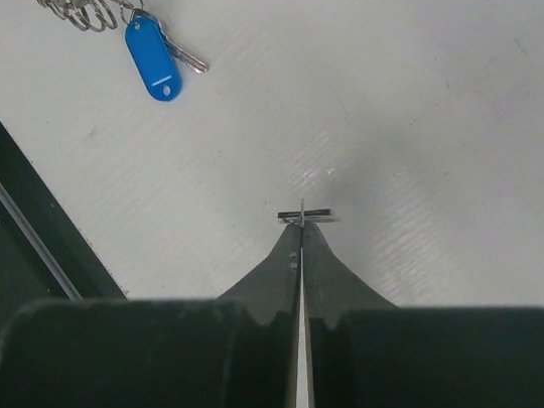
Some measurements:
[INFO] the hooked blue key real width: 2.0 cm.
